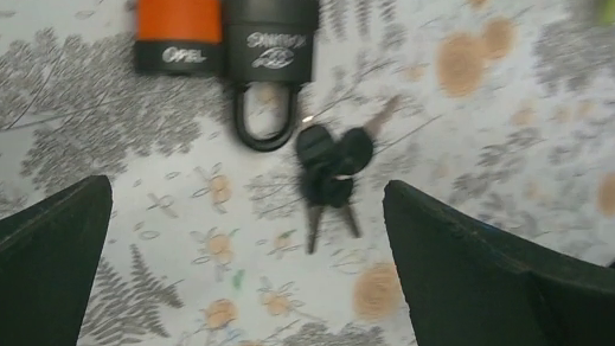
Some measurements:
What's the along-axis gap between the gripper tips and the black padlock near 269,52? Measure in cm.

Approx. 11.0cm

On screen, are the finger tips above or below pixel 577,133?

Below

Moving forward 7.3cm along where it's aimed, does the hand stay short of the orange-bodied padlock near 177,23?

Yep

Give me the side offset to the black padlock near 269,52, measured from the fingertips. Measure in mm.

11mm to the right

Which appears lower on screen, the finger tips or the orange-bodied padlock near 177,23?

The finger tips

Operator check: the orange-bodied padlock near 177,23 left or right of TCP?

Left

